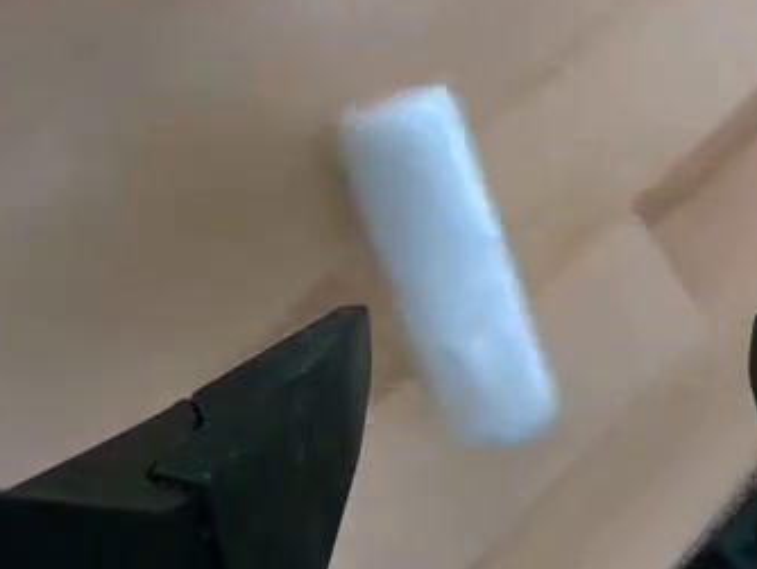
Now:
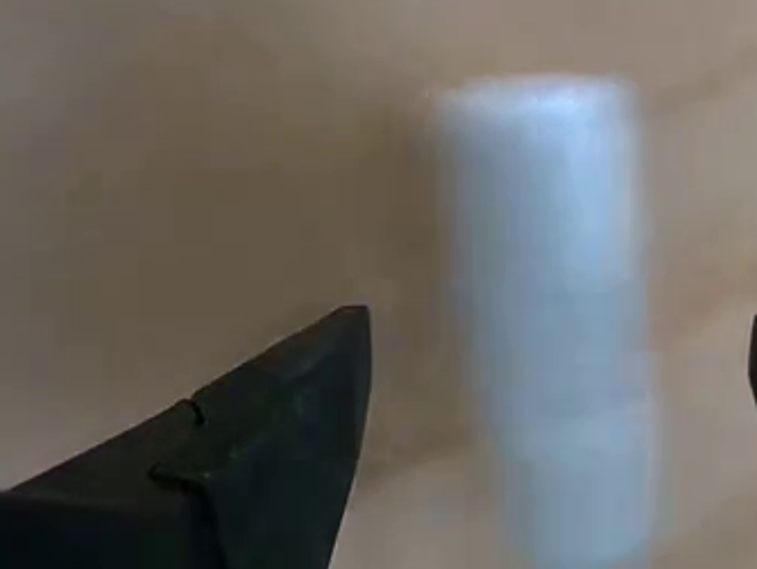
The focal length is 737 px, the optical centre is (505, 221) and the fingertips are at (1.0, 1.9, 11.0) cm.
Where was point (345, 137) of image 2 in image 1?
[284, 156]
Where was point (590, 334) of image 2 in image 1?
[493, 275]
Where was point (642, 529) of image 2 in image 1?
[551, 405]
